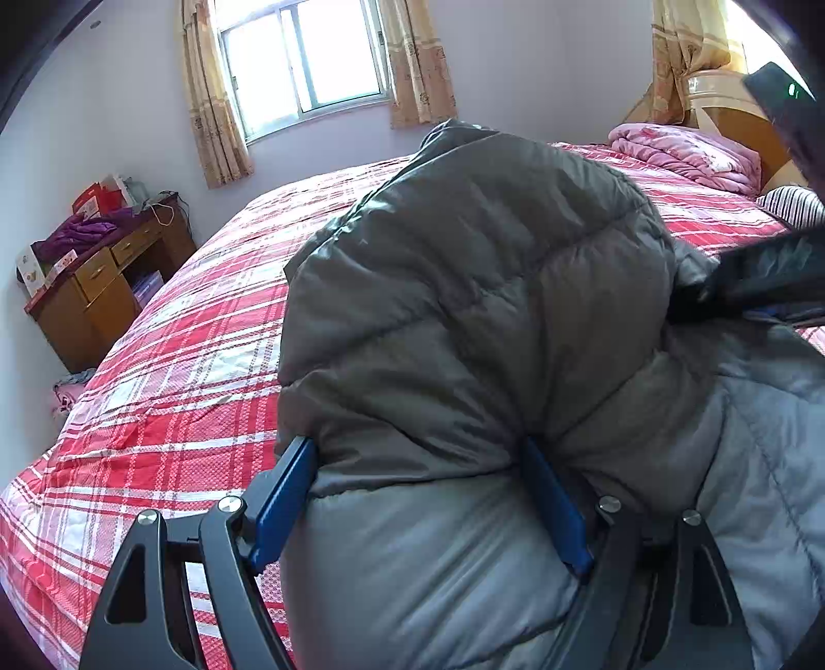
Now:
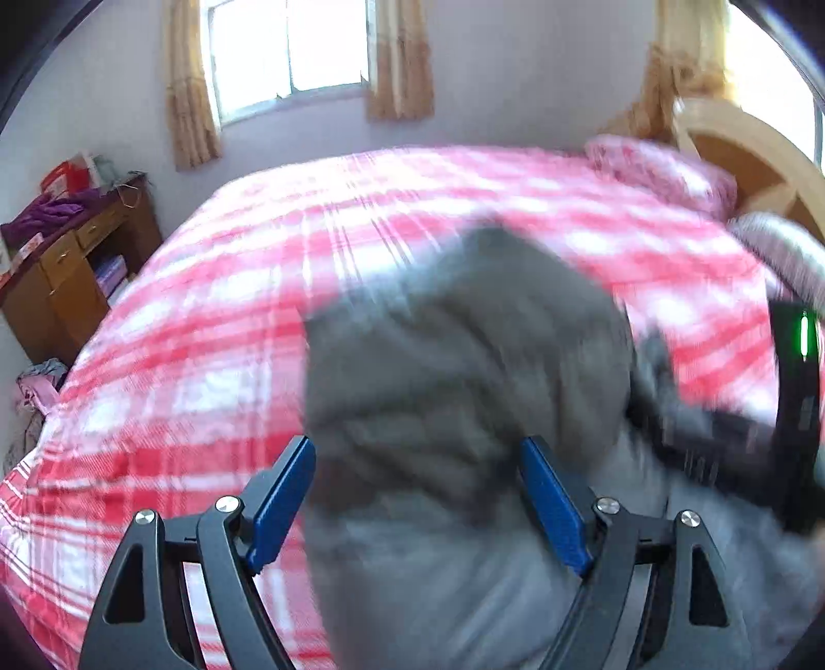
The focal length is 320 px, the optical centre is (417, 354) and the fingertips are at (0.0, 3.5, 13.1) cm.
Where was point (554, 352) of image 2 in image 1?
[533, 263]
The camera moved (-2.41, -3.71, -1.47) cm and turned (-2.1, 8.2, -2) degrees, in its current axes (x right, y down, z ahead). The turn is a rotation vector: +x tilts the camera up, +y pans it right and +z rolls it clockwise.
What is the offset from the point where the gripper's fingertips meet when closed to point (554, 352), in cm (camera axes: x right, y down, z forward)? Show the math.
In image 1: (533, 263)
Lens distortion: too large to triangulate
Depth by eye ≈ 13.2 cm
Right of the camera ≈ 6.0 cm
Down from the camera ≈ -0.1 cm
Offset = (right, down, depth) − fingertips = (6.0, -0.1, 13.2) − (0.0, 3.5, 13.1) = (6.0, -3.6, 0.1) cm
Would the fingertips close on that exact spot? no
